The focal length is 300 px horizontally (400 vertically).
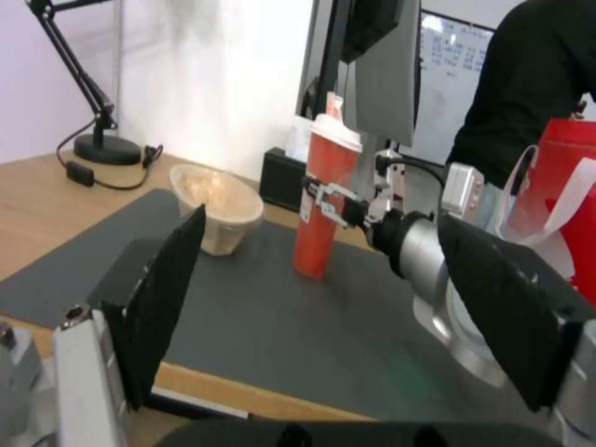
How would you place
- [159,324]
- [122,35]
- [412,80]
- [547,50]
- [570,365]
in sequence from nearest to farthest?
1. [570,365]
2. [159,324]
3. [122,35]
4. [547,50]
5. [412,80]

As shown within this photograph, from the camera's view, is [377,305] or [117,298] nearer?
[117,298]

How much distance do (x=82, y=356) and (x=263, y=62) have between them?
2.829 feet

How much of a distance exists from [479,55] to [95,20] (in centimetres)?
276.1

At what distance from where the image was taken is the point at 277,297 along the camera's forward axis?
42.8 cm

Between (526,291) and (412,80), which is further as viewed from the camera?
(412,80)

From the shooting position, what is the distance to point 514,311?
8.7cm

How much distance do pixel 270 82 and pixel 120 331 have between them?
844mm

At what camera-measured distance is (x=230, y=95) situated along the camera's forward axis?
0.868 metres

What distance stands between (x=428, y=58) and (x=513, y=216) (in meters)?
2.407

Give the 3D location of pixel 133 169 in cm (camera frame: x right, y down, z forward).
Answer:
(-38.7, -10.0, 71.5)

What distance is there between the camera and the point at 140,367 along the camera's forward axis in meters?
0.085

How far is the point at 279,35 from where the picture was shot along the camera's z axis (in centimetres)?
82.9

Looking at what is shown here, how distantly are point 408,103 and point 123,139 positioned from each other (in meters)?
1.562

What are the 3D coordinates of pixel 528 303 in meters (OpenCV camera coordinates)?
(0.065, 0.016, 0.082)

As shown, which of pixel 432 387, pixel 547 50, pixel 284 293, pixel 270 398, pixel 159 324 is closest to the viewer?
pixel 159 324

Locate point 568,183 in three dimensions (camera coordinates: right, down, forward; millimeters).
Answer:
(382, -44, 415)

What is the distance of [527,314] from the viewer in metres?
0.083

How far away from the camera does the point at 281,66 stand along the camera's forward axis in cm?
84.5

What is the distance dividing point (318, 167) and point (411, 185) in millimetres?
2842

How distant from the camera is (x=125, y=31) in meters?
0.846

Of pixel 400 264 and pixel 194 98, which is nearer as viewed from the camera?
pixel 400 264

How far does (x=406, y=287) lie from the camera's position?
55.5 cm
